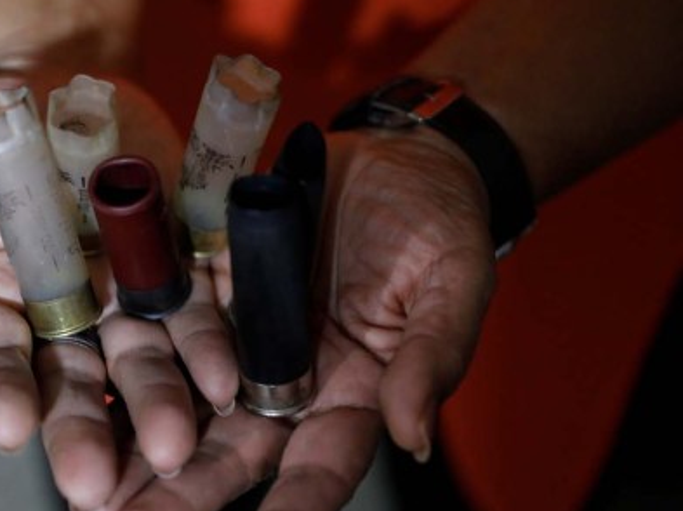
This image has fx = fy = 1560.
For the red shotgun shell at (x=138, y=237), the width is 1.9 centimeters.
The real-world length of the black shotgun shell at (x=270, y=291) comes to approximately 6.0 centimeters.
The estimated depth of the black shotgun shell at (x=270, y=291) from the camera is 38.9 centimeters.
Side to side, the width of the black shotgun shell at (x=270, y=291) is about 1.9 centimeters.
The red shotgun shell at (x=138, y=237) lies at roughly 41.7 centimeters from the camera.
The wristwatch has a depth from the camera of 45.9 centimeters.
